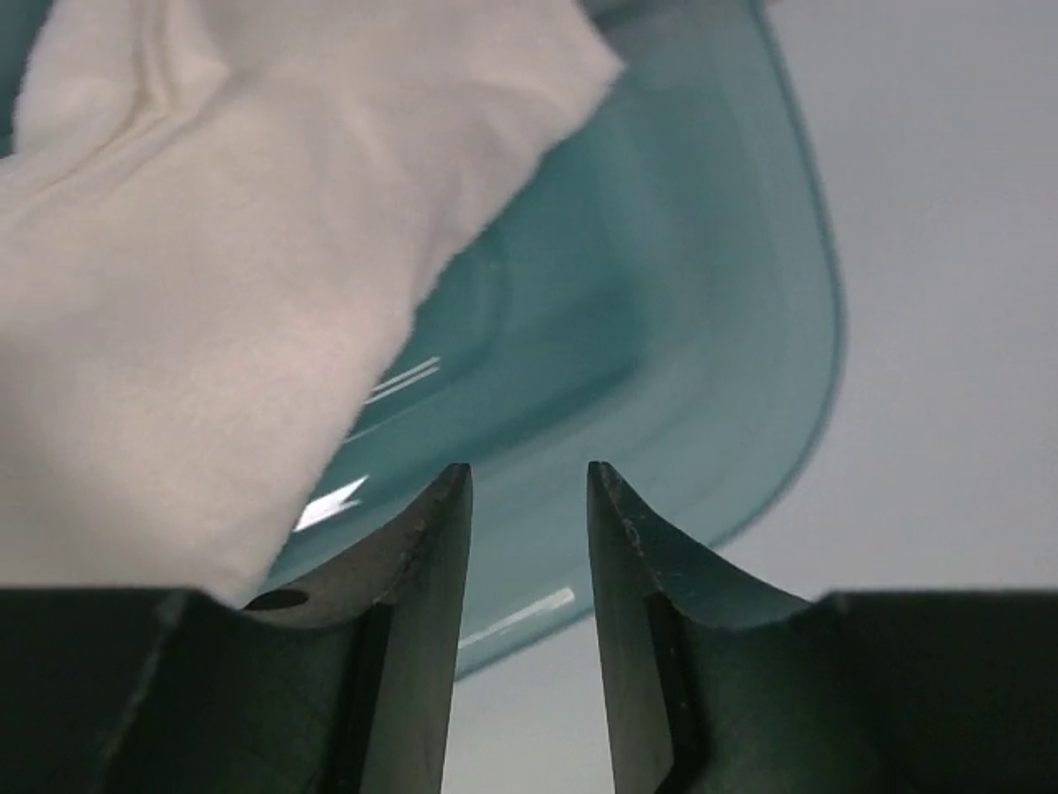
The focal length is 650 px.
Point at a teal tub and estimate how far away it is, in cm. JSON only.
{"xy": [695, 331], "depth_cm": 28.0}
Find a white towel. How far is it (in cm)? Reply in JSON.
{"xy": [200, 282], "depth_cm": 22.5}
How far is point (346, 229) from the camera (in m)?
0.23
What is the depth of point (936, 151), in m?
0.28
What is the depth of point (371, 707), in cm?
6.4
